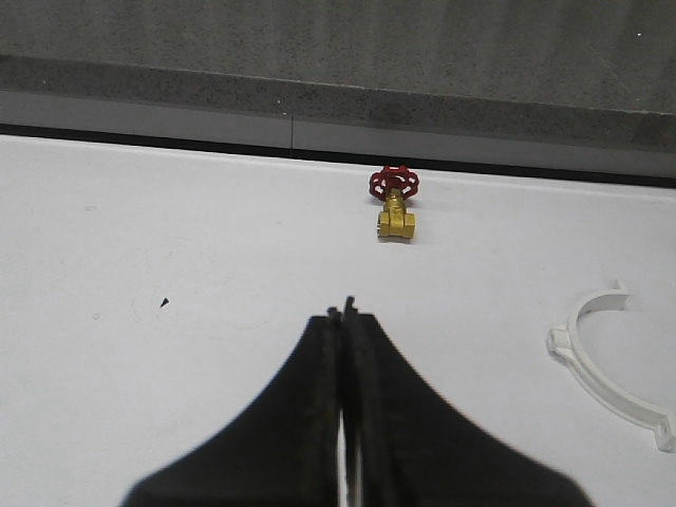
Input: Which has the lower depth value, the spot at <580, 312> or the spot at <443, 69>?
Output: the spot at <580, 312>
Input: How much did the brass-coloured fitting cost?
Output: The photo doesn't show a price, so I can't tell what it cost.
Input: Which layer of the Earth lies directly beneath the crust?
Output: The mantle
Input: Report the depth value at the red handwheel at <394, 174>. (Unit: inches)
Output: ~20.7 in
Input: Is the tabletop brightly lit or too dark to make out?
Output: The tabletop is brightly lit and easy to make out.
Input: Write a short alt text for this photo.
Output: A brass valve with a red handle and a curved white part on a white table, with a dark gripper in the foreground.
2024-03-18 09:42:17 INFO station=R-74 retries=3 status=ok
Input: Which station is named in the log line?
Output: The station in the log line is R-74.
